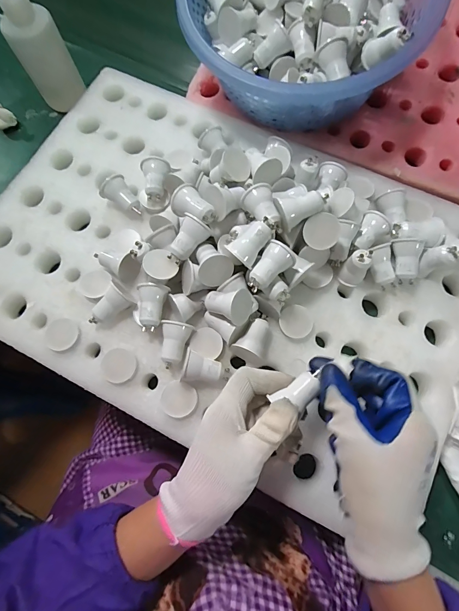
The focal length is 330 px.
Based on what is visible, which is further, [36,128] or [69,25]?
[69,25]

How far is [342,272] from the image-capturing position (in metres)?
0.351

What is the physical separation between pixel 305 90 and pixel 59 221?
31.5 centimetres

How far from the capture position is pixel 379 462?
0.224 meters

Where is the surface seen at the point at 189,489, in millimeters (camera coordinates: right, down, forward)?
(-29, 136, 242)

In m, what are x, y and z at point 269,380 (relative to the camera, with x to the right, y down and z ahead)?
(0.033, 0.063, 0.273)

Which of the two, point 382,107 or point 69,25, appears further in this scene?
point 69,25

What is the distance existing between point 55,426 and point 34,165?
966 mm

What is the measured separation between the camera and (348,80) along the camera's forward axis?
12.97 inches

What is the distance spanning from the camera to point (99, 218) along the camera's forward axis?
39.4 cm

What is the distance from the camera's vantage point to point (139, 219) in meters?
0.389

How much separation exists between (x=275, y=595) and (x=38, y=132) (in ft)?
2.078

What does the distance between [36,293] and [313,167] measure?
33.4cm

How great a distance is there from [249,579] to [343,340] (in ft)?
0.758

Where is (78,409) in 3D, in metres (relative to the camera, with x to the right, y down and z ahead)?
(-0.515, 0.355, 1.113)

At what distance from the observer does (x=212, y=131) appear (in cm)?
38.8

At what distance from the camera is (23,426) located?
1.066m

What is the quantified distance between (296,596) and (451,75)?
0.600 m

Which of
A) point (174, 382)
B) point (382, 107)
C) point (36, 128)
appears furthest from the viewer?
point (36, 128)

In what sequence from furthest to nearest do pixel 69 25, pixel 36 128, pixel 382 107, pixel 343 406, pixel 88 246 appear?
pixel 69 25 → pixel 36 128 → pixel 382 107 → pixel 88 246 → pixel 343 406

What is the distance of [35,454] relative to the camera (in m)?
1.094

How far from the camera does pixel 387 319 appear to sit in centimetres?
35.1
